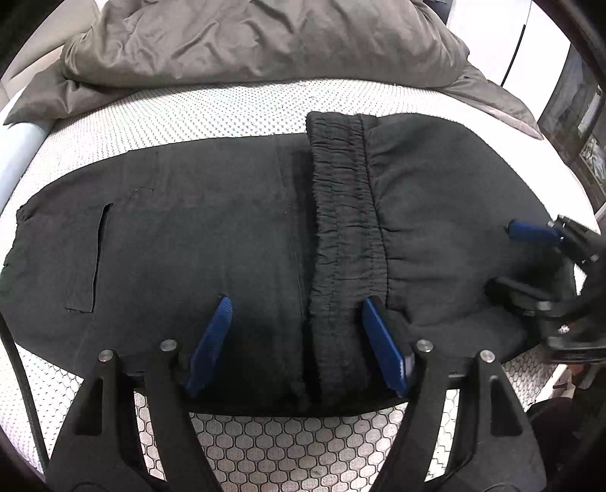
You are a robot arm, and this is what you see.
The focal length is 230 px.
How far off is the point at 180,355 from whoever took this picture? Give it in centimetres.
6.8 centimetres.
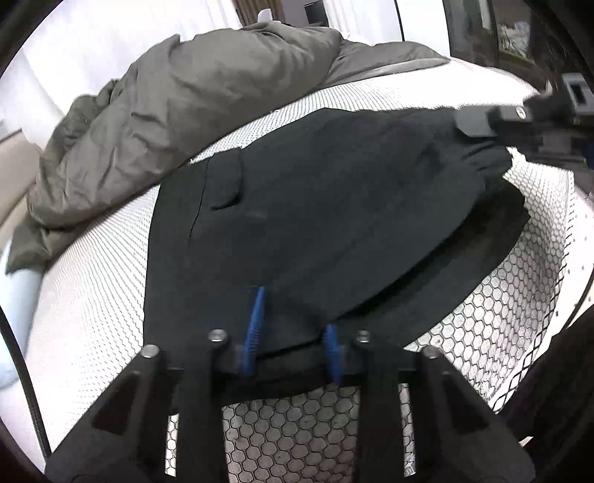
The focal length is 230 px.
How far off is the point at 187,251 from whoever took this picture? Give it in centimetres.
17.8 centimetres.
